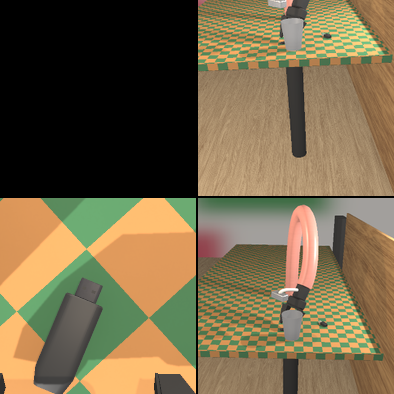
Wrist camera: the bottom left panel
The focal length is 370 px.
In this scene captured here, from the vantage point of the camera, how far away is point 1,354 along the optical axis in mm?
137

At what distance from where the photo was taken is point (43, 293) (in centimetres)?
13.7

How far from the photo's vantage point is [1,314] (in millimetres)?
137

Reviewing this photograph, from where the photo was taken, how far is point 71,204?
13.7cm

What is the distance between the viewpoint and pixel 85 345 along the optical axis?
13.0 cm

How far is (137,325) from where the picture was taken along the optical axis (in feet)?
0.448

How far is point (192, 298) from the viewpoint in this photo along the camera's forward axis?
0.137 m

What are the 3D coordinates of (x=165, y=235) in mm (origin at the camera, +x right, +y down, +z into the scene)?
(25, -23, 137)

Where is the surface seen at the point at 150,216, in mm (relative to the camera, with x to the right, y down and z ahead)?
(20, -30, 137)

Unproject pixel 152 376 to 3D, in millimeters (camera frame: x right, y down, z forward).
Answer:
(20, 30, 136)

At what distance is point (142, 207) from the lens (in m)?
0.137

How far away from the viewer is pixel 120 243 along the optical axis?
0.449 ft
